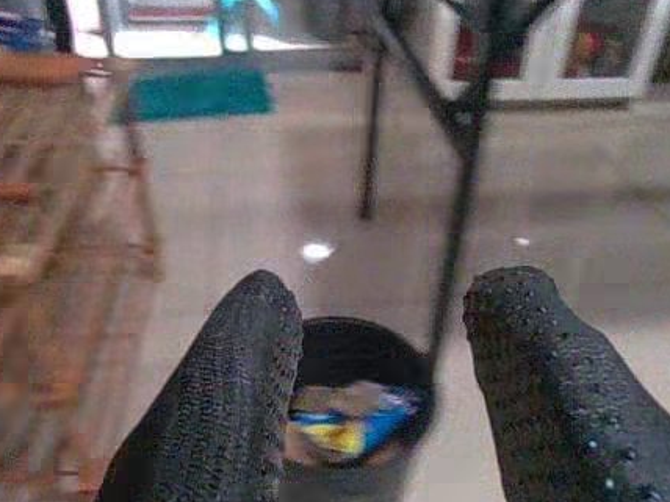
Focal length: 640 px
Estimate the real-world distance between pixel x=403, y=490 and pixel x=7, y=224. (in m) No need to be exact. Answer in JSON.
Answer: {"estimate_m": 0.57}
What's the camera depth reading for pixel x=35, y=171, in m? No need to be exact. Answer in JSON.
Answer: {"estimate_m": 0.84}
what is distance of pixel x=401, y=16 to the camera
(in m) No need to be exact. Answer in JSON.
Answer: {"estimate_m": 1.18}
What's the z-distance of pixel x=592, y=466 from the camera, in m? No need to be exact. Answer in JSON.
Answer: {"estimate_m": 0.06}
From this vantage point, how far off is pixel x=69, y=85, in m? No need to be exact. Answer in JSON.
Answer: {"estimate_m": 0.97}
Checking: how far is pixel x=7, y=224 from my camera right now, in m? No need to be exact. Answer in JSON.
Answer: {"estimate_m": 0.73}
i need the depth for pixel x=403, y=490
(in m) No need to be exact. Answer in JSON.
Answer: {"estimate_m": 0.80}
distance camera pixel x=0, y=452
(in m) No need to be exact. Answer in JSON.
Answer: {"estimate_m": 0.95}
